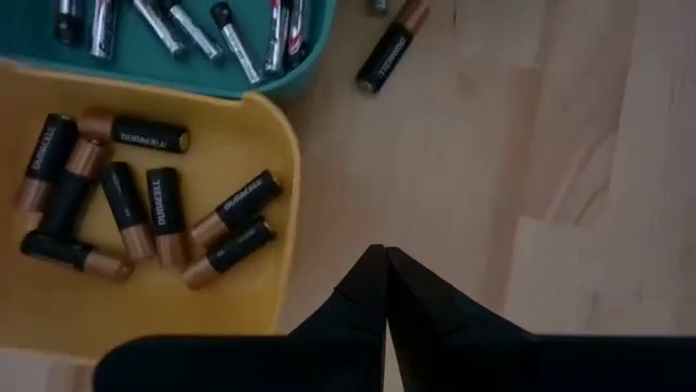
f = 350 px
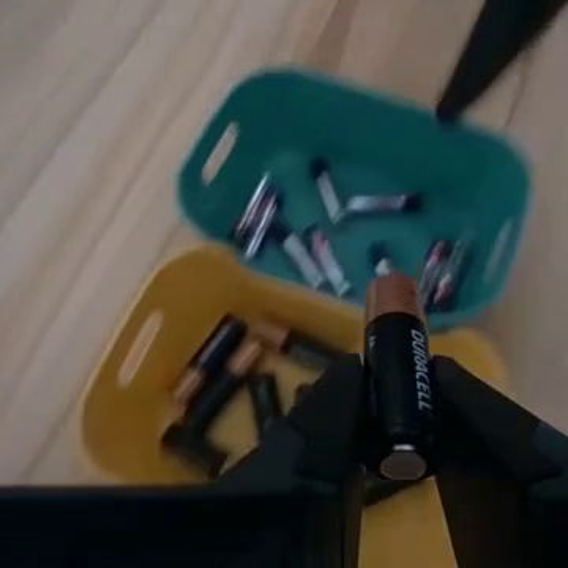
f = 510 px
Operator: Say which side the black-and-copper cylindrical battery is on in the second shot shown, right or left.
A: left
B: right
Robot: B
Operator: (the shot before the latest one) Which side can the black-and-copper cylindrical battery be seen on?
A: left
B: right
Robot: A
